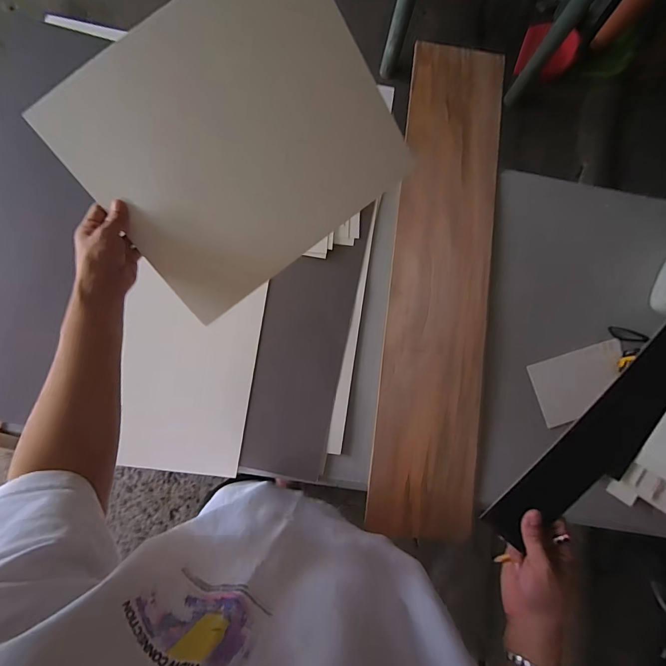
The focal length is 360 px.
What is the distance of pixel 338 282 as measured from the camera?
0.72 meters

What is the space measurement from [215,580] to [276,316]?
0.45 meters

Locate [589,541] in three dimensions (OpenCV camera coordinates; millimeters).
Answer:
(1036, 841, 1465)

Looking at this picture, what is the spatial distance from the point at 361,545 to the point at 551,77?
196.1cm

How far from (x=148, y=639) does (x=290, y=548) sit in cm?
20.4

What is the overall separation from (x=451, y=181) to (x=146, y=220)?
0.58m

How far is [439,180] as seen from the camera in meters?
0.75

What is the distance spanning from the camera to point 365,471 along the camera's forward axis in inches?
26.95

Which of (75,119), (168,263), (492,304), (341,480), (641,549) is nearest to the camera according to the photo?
(75,119)

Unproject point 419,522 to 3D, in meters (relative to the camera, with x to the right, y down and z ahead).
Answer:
(0.160, 0.352, 0.675)

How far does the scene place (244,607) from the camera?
0.30 metres

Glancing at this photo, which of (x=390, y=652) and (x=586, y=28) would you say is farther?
(x=586, y=28)

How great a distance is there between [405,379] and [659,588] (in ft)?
4.11

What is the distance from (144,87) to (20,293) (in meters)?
0.50

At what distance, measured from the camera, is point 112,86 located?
0.44 meters

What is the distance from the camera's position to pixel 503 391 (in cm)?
73.6

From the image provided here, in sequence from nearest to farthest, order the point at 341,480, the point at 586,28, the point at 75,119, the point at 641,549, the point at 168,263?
1. the point at 75,119
2. the point at 168,263
3. the point at 341,480
4. the point at 641,549
5. the point at 586,28

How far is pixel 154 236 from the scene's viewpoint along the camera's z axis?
52.2 centimetres

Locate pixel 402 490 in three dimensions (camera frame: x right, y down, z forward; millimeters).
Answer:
(131, 295, 681)

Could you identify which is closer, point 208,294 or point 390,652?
point 390,652

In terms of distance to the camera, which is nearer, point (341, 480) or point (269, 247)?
point (269, 247)

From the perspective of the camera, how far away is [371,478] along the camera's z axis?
685 millimetres

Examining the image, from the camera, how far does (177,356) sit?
56.8 centimetres
